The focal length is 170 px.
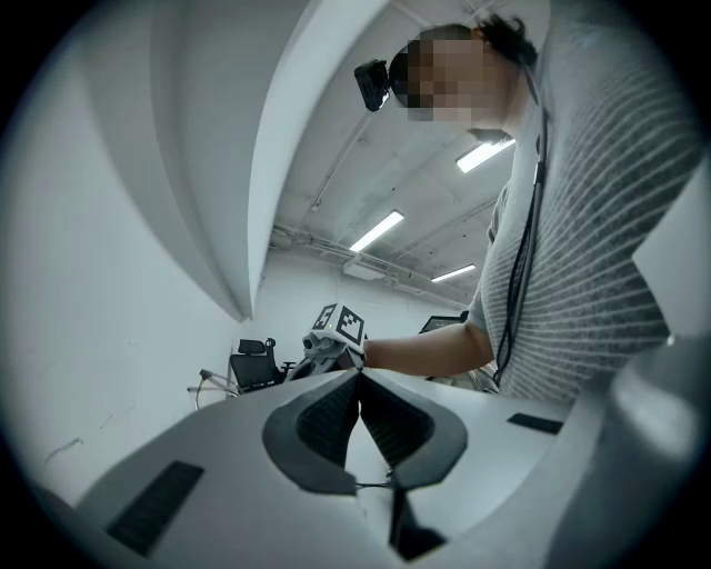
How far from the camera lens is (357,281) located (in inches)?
163.40

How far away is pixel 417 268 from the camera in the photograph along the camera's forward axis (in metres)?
4.483

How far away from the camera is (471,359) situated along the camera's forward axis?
28.6 cm

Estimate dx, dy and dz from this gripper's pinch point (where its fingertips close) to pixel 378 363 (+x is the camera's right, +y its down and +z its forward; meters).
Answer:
(0.035, 0.106, 0.196)

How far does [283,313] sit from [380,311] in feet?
7.512

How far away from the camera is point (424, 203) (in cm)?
270.1

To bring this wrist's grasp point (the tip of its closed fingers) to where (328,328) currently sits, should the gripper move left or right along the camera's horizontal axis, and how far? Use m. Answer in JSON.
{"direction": "left", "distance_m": 0.049}

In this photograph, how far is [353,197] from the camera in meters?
2.560

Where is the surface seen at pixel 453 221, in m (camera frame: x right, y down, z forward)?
(1.978, -1.229, 3.012)

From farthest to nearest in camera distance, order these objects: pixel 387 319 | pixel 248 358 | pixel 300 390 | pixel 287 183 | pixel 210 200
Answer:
pixel 387 319 > pixel 287 183 > pixel 248 358 > pixel 210 200 > pixel 300 390

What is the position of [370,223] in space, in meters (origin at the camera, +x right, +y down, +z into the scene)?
(0.280, -1.142, 3.166)

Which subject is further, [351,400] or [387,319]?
[387,319]

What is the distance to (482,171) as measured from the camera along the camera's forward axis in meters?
1.975

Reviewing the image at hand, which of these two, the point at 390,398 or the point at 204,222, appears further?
the point at 204,222

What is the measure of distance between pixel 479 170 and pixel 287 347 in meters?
4.488

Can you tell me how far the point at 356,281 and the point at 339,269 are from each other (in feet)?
1.675

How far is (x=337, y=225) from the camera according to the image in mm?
3136

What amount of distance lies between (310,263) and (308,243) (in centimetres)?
54.7

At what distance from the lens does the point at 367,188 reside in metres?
2.417

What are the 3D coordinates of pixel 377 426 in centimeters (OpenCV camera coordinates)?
(1.3, 8.8, 8.4)

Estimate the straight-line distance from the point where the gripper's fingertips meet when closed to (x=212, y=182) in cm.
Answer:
46.9

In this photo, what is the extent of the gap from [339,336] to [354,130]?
2286mm

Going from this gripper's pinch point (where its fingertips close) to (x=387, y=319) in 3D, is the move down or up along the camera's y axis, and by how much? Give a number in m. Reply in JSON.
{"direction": "down", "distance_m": 0.901}

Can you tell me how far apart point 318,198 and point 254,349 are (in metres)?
2.331

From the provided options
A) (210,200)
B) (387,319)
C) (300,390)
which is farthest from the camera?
(387,319)

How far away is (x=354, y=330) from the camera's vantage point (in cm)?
26.6

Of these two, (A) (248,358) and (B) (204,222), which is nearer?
(B) (204,222)
